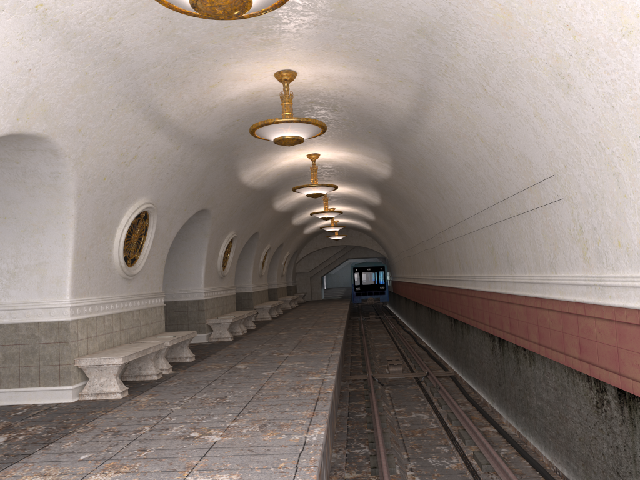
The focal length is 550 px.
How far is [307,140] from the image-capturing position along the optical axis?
1083 cm

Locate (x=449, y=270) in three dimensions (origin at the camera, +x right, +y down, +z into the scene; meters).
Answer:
(2.88, 0.69, 12.36)

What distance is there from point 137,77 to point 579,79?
4.32 metres

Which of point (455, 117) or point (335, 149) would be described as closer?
point (455, 117)

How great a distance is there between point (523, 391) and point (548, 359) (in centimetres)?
128

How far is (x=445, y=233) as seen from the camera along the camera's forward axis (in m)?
11.6

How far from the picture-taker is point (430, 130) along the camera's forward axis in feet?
25.4

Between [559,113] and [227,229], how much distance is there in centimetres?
1011

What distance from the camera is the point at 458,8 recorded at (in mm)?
4534

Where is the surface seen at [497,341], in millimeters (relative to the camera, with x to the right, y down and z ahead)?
(2845, 1631, 8899)

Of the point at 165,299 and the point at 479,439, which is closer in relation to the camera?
the point at 479,439

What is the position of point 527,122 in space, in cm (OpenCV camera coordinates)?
(194, -110, 518)

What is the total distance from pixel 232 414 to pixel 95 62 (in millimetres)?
3674

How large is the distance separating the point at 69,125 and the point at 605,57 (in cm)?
487

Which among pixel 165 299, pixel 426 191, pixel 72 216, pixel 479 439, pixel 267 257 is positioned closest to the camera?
pixel 72 216

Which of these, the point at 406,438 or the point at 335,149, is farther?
the point at 335,149

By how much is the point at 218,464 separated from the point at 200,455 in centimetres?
30

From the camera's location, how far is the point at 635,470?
15.0 feet

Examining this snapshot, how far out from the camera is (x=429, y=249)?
14.7 m

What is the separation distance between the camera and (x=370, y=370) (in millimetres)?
12469

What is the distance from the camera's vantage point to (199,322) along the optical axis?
12669 millimetres

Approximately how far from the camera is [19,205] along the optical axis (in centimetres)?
652

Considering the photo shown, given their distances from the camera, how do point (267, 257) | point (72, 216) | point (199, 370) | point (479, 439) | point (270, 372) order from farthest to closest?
1. point (267, 257)
2. point (199, 370)
3. point (270, 372)
4. point (479, 439)
5. point (72, 216)
